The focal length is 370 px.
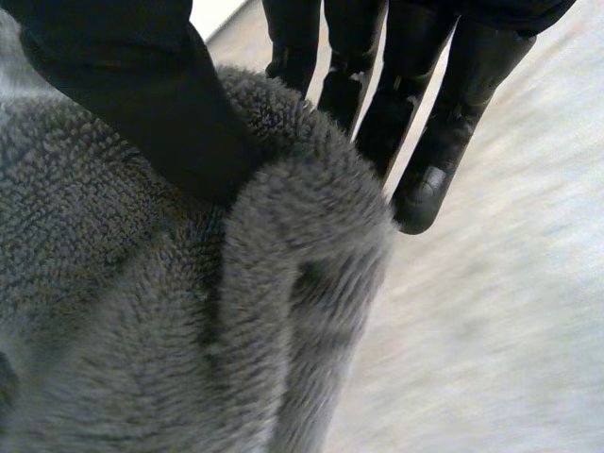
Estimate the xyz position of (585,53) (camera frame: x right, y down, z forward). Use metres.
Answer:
(0.436, -0.259, 0.560)

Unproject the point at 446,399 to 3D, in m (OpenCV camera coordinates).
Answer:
(0.204, 0.243, 0.509)

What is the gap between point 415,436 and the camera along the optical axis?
1.670 feet

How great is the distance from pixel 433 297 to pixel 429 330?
1.90 inches

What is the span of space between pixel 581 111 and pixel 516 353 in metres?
0.36

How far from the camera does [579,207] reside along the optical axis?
0.52 meters

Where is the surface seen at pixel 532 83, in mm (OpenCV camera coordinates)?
(367, -220, 578)

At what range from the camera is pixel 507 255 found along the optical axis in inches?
20.94

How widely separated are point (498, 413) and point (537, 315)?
5.53 inches

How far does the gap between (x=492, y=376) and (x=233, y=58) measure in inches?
29.83

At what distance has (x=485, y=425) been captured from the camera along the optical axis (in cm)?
48.6

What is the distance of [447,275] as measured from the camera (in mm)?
551

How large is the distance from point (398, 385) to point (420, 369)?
0.128ft

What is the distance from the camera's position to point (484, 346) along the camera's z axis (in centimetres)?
51.1

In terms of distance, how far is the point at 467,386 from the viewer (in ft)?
1.66

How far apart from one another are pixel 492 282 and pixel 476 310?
0.154 ft

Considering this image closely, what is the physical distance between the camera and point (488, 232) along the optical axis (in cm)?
54.8

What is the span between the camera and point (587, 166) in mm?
524
